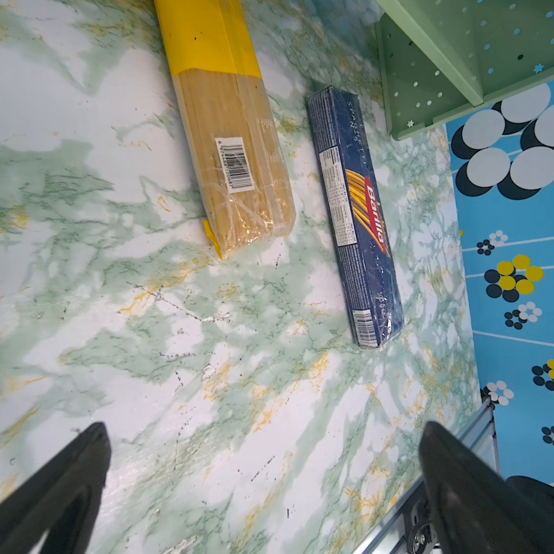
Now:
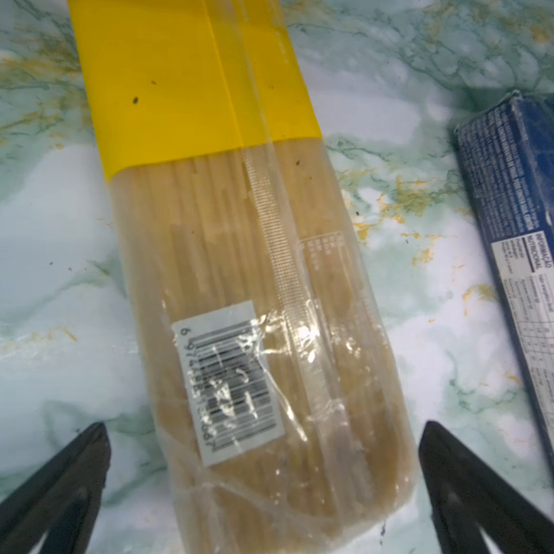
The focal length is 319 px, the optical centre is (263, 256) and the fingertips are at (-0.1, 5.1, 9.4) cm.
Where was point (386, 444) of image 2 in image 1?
[287, 201]
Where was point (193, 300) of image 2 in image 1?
[218, 132]
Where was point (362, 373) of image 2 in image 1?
[278, 174]
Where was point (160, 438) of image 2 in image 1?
[206, 187]
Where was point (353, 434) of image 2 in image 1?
[277, 195]
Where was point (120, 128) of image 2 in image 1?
[189, 49]
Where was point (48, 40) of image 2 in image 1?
out of view
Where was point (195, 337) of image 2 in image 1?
[223, 145]
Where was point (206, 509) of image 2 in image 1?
[229, 210]
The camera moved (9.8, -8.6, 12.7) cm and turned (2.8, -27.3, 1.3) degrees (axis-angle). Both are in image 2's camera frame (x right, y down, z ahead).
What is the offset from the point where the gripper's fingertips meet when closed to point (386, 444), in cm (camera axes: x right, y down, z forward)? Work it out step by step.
Match in image 1: (287, 201)
Lens distortion: small, but non-square pixels can throw off triangulation
Depth ~ 9.9 cm
Right of the camera ~ 3.8 cm
Down from the camera ~ 5.5 cm
Offset = (right, down, depth) - fingertips = (3.8, 5.5, 9.9) - (-0.1, 5.1, 9.4) = (3.9, 0.4, 0.5) cm
Would closing now pinch that exact spot? maybe
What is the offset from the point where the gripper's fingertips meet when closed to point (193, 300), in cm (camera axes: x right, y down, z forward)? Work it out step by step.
Match in image 1: (218, 132)
Lens distortion: small
Without the rotation = (218, 132) rotated by (-2.8, 27.3, -1.3) degrees = (371, 144)
Shift in x = 371 - 193 = 178 px
Pixels from centre = 371 - 263 = 108 px
Depth = (focal length * move right - pixels from centre * move ahead) / shift = (319 * 9.8 - 108 * 12.7) / 178 = (3126.2 - 1371.6) / 178 = 1754.6 / 178 = 9.9 cm
Right of the camera = (x - centre x) * depth / focal length = (193 - 263) * 9.9 / 319 = -2.2 cm
Down from the camera = (y - centre y) * depth / focal length = (300 - 256) * 9.9 / 319 = 1.4 cm
Offset = (right, down, depth) - fingertips = (-2.2, 1.4, 9.9) - (-0.1, 5.1, 9.4) = (-2.1, -3.7, 0.5) cm
Would closing now pinch that exact spot? no
